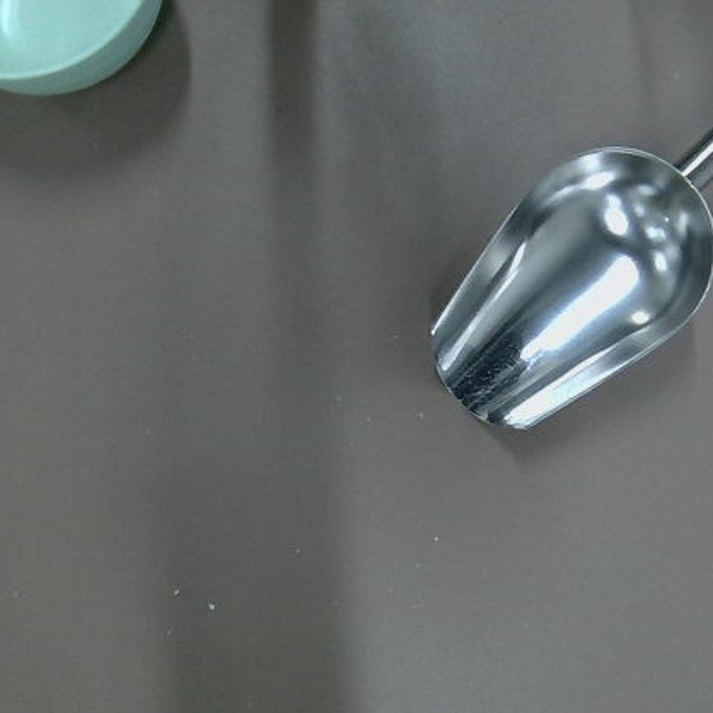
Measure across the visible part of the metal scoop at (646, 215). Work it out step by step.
Real span: about 8.5 cm
Endpoints: (585, 154), (710, 280)
Apparent span = sqrt((710 - 585)^2 + (280 - 154)^2) = 177 px
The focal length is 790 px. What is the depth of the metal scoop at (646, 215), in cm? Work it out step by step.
Depth = focal length * real span / apparent span = 790 * 8.5 / 177 = 37.9 cm
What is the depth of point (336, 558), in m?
0.397
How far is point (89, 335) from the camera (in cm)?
40.9
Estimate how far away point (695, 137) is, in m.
0.412
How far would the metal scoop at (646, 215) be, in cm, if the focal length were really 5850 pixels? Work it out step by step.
Depth = focal length * real span / apparent span = 5850 * 8.5 / 177 = 280.9 cm
